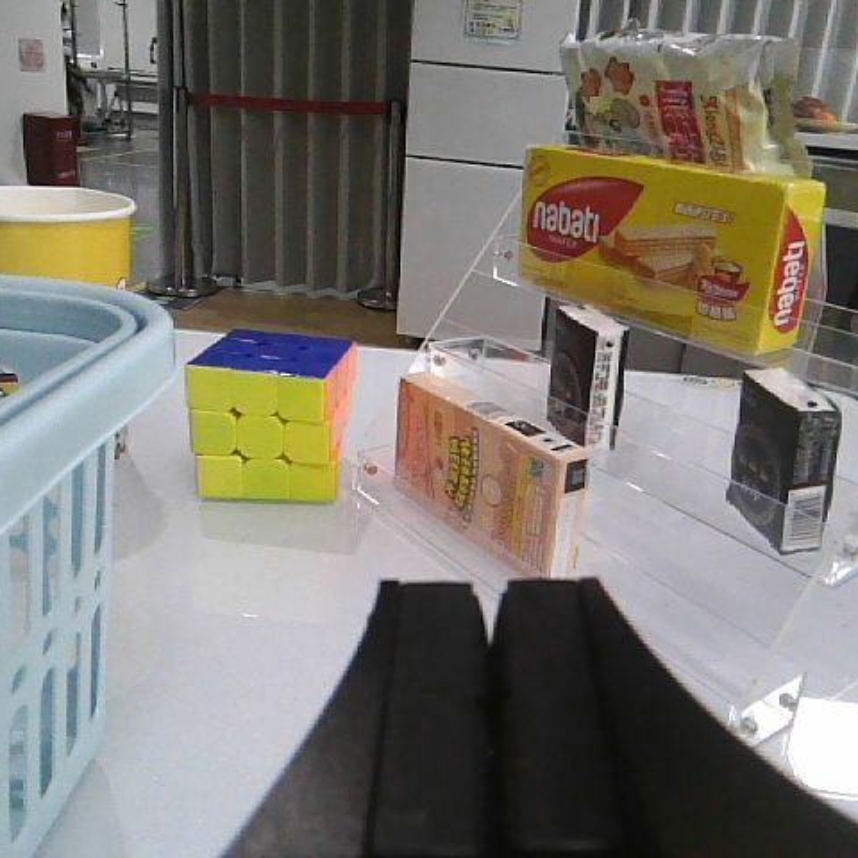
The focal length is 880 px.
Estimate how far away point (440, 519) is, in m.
0.566
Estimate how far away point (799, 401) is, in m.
0.396
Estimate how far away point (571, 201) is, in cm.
55.6
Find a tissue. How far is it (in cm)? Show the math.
Position in the image: (783, 456)
Endpoints: (772, 548), (795, 376)
Apparent span = √((795 − 772)² + (548 − 376)²) = 174 px
Physical span ≈ 8.1 cm
Distance from the camera = focal length × physical span / apparent span = 880 × 8.1 / 174 = 41.0 cm
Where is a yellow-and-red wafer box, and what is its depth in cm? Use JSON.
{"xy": [667, 242], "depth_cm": 50.3}
